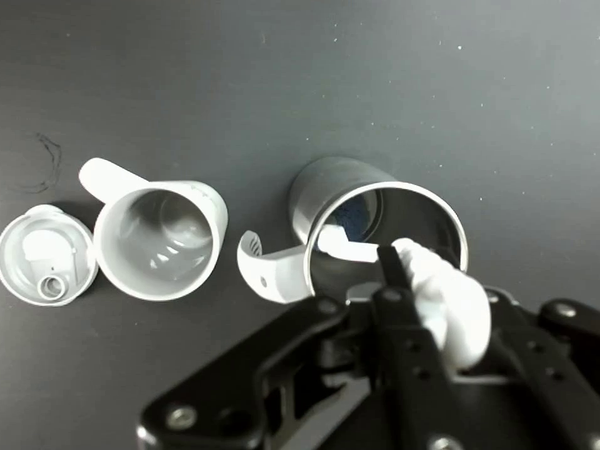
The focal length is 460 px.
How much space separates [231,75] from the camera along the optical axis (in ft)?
1.419

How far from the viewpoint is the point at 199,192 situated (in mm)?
363

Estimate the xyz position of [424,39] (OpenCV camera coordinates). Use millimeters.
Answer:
(119, -178, 432)

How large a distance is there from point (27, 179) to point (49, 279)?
0.307ft

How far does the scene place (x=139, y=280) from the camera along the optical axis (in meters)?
0.347

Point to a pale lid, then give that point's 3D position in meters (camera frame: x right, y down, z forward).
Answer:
(45,249), at (-0.233, 0.023, 0.441)

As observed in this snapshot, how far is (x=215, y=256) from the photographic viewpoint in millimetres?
337

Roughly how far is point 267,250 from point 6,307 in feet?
0.840

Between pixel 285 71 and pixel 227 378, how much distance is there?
382 millimetres

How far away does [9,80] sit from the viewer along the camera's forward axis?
0.426m

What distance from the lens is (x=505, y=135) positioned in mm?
452

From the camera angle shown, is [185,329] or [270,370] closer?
[270,370]

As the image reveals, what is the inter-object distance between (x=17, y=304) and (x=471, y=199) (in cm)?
46.1

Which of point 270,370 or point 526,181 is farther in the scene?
point 526,181

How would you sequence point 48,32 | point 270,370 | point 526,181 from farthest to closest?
point 526,181, point 48,32, point 270,370

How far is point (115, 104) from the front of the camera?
433 millimetres

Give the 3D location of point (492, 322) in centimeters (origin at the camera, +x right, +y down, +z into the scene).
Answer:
(4.9, 2.5, 11.3)

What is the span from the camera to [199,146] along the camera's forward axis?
0.443m
